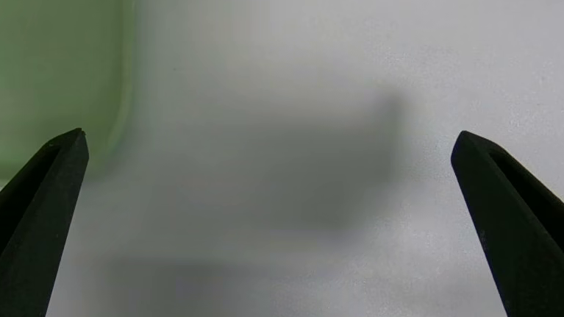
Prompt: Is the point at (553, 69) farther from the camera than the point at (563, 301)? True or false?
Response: true

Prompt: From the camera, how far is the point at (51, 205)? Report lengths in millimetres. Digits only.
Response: 89

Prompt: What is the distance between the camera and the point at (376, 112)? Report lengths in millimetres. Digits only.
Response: 165

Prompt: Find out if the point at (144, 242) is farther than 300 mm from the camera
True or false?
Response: false

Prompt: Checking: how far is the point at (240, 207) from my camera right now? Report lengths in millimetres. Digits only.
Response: 167

